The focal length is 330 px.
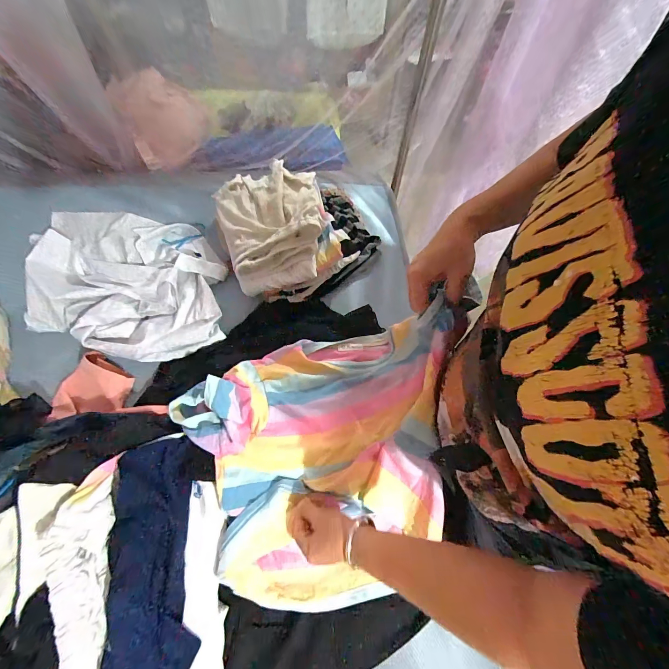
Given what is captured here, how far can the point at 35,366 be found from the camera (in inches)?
25.59

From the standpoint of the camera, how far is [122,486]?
47.7 cm

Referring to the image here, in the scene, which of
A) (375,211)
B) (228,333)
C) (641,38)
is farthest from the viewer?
(375,211)

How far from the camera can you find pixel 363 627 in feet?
1.53

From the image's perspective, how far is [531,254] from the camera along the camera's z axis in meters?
0.20

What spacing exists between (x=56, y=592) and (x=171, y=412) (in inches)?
9.82

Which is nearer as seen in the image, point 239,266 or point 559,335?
point 559,335

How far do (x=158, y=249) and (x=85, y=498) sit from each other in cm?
54.7

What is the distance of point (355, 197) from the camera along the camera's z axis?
0.87 meters

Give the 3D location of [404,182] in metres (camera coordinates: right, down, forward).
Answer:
(0.213, -0.464, 1.004)

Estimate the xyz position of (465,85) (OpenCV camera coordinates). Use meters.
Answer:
(0.275, -0.522, 0.686)

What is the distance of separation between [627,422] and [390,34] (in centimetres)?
93.0

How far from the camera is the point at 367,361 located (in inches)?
24.33

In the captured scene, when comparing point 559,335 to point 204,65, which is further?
point 204,65

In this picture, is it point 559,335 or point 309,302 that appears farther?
point 309,302

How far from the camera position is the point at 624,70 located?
409 millimetres

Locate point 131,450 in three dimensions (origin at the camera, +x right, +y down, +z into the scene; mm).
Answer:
(-311, 179, 502)

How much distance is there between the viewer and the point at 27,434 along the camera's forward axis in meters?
0.53

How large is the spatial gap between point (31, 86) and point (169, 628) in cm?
111.6

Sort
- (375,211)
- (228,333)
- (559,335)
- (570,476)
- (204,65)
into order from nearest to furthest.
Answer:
(570,476), (559,335), (228,333), (375,211), (204,65)

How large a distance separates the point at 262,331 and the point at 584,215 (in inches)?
22.55

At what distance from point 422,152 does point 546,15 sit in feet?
1.74

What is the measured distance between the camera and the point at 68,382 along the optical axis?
2.025 feet
